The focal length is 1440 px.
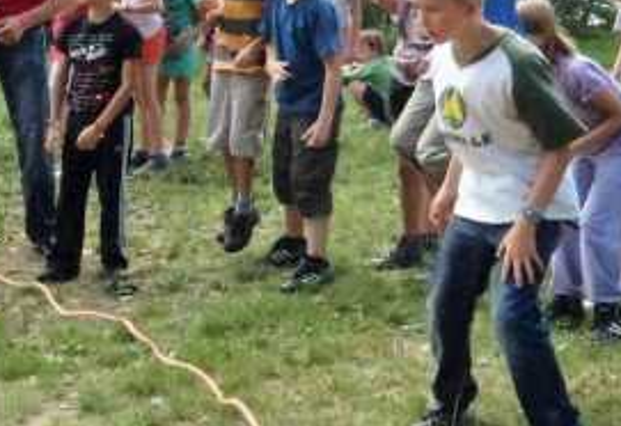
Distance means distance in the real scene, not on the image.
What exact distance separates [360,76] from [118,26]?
1350mm

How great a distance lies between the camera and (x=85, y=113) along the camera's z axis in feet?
21.9

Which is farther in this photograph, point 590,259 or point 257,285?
point 257,285

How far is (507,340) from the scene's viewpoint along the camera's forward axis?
13.4 ft

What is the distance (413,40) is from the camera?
709 cm

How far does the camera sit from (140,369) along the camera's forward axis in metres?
5.34

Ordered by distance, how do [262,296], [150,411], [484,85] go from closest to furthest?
[484,85] < [150,411] < [262,296]

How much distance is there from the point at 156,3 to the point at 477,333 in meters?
4.34

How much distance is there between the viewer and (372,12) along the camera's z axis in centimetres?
2033

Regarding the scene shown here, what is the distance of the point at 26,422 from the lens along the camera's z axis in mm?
4884

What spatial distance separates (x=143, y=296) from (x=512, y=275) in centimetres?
284

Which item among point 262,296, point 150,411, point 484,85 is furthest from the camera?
point 262,296

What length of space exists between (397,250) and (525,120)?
300cm

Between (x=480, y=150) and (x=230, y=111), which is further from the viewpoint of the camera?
(x=230, y=111)

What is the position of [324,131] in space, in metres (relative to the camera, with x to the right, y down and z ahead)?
(0.06, -0.37, 6.48)

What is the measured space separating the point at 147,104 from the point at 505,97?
5.08 metres

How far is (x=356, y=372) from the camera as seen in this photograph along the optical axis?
5.35 metres

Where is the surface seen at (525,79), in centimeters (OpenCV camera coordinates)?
(60, -37, 397)

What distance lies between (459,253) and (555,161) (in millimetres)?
452

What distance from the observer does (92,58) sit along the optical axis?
664cm

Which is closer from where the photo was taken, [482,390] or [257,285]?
[482,390]

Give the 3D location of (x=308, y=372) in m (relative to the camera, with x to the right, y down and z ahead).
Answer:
(-0.01, 0.59, 5.35)

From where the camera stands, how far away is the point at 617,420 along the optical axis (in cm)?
473
